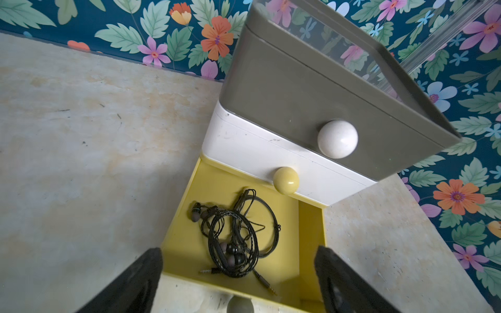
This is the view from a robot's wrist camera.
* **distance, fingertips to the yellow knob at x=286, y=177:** 4 inches
